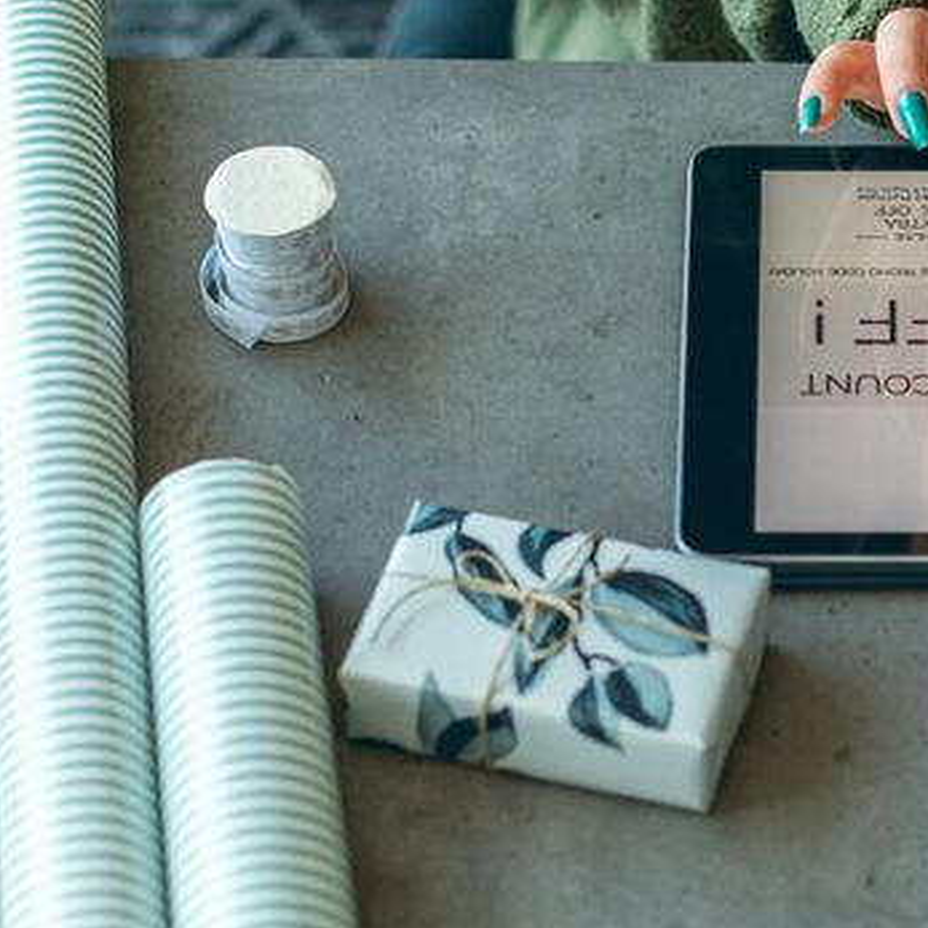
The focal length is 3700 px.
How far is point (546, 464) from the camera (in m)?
1.035
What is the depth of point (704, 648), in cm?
96.2
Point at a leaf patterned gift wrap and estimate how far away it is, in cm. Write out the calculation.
Pixel: (554, 653)
Opposite edges: (357, 632), (752, 683)
Size in the image = √((752 - 357)² + (683 - 632)²) = 398 px
True size ≈ 10.4 cm
Distance = focal length · true size / size in the image = 3700 · 10.4 / 398 = 96.7 cm
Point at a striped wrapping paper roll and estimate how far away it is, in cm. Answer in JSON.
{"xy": [250, 763], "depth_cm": 93.1}
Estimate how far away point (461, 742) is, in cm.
96.5
